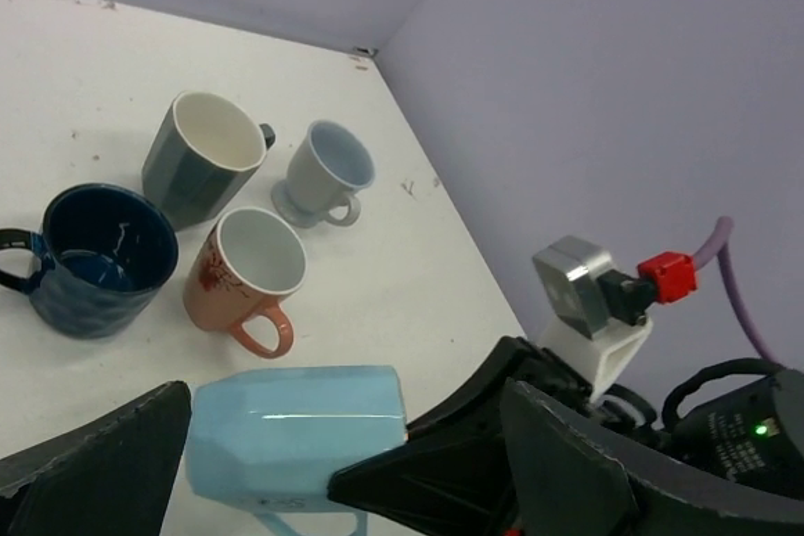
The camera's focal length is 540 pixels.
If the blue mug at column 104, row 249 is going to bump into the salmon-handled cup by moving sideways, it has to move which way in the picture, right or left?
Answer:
right
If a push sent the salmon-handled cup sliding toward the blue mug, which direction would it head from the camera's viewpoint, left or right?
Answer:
left
